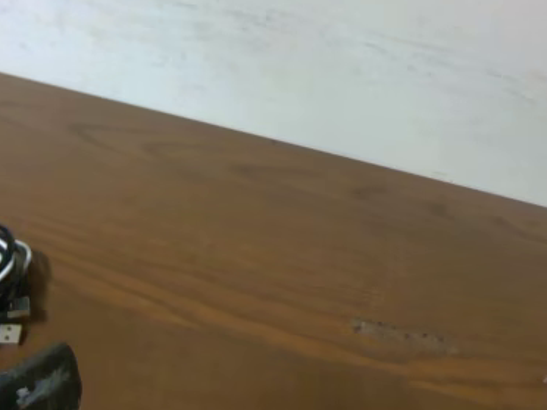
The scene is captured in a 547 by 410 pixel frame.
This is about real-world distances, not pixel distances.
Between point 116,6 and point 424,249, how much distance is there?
0.455 m

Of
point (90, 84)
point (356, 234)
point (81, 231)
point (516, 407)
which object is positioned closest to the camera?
point (516, 407)

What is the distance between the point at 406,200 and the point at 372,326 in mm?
221

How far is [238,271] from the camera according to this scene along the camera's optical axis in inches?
15.00

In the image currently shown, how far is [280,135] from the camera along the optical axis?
615 millimetres

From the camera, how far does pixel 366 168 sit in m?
0.584

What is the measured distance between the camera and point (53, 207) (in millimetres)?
419

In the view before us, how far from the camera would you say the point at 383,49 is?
1.760 feet

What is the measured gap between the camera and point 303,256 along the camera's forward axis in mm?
410

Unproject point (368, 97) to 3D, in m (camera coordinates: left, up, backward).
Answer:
(-0.114, 0.127, -0.565)

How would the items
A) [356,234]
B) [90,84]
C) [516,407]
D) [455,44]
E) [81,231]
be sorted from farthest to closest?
[90,84] → [455,44] → [356,234] → [81,231] → [516,407]

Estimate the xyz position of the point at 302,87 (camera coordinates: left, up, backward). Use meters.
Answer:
(-0.036, 0.141, -0.578)

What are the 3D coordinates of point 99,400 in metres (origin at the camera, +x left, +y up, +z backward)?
(0.096, -0.109, -0.268)

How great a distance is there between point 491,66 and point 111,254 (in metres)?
0.437

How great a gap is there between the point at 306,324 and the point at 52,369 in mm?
265

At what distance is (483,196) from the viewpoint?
0.570m

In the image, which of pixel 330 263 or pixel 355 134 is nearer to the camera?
pixel 330 263

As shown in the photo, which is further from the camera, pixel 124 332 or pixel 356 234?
pixel 356 234

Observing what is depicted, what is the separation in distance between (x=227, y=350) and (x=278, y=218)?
0.562 feet

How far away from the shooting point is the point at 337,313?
35.3 cm

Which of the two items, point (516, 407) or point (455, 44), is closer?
point (516, 407)

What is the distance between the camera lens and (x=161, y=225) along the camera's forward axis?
0.420m

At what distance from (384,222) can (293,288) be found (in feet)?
0.505
